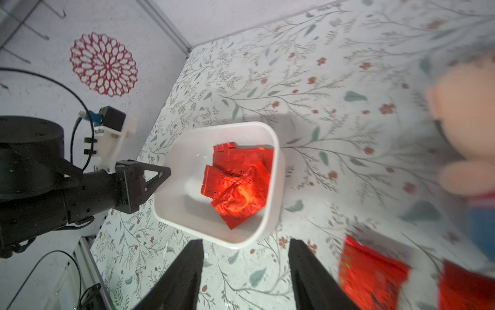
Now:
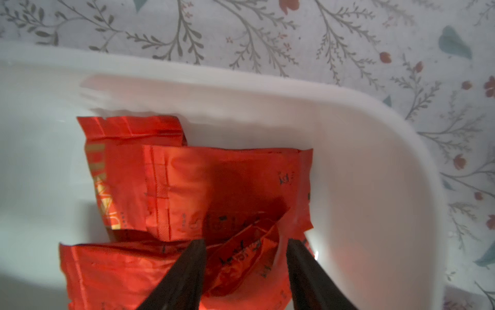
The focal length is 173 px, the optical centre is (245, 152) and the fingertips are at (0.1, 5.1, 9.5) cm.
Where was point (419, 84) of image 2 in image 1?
[335, 117]
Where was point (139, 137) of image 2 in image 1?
[223, 147]
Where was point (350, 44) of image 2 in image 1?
[299, 111]
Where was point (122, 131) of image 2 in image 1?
[221, 148]
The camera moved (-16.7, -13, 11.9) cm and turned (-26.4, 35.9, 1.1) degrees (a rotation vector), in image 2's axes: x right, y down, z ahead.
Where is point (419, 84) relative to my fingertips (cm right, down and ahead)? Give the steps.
In image 1: (335, 117)
Lens distortion: small
With the camera's turn undone = (335, 117) rotated by (26.4, -35.9, -1.1) degrees = (222, 25)
Shift in x = 222 − 419 = -197 px
Pixels from centre = 222 − 245 = -23 px
Depth = (focal length × move right − pixels from centre × move ahead) ÷ shift = (173 × (-16.7) − (-23) × 11.9) ÷ (-197) = (-2889.1 − (-273.7)) ÷ (-197) = -2615.4 ÷ (-197) = 13.3 cm
Right of the camera ≈ 13.4 cm
Down from the camera ≈ -4.9 cm
From the fingertips = (right, down, depth) − fingertips = (13.4, -4.9, 13.3) − (0.1, 5.1, 9.5) = (13.3, -10.0, 3.8) cm
Between the fingers? no
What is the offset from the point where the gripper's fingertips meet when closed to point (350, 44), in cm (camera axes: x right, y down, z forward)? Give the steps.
In image 1: (299, 111)
Lens distortion: small
With the camera's turn undone = (299, 111) rotated by (26.4, -35.9, -1.1) degrees = (182, 5)
Shift in x = 182 − 350 = -168 px
Pixels from centre = 182 − 245 = -63 px
Depth = (focal length × move right − pixels from centre × move ahead) ÷ shift = (173 × (-16.7) − (-63) × 11.9) ÷ (-168) = (-2889.1 − (-749.7)) ÷ (-168) = -2139.4 ÷ (-168) = 12.7 cm
Right of the camera ≈ 7.7 cm
Down from the camera ≈ -7.3 cm
From the fingertips = (right, down, depth) − fingertips = (7.7, -7.3, 12.7) − (0.1, 5.1, 9.5) = (7.6, -12.4, 3.2) cm
Between the fingers? no
